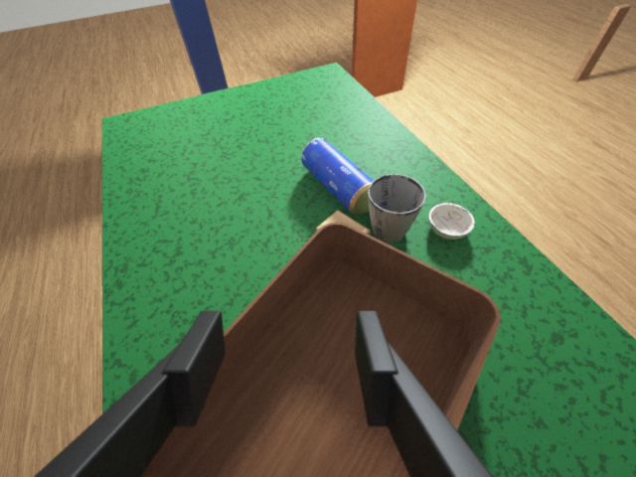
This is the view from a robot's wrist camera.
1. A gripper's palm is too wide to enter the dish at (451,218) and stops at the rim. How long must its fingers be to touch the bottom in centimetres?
1.6 cm
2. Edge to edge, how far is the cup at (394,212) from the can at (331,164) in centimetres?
1.0 cm
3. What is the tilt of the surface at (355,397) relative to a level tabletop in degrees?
0°
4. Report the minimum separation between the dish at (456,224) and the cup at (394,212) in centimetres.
2.4 cm
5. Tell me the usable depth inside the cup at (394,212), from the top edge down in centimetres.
6.4 cm
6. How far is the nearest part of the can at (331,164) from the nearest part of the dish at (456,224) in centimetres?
7.1 cm
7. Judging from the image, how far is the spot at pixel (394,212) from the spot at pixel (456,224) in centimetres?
12.5 cm
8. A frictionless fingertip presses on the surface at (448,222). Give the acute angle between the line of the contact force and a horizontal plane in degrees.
89°
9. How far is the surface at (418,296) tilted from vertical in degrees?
1°
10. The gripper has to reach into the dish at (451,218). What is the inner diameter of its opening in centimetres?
5.2 cm
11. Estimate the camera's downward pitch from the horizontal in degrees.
52°
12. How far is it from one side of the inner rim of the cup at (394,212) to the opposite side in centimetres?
6.5 cm
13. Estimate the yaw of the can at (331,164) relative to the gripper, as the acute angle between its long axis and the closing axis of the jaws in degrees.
57°
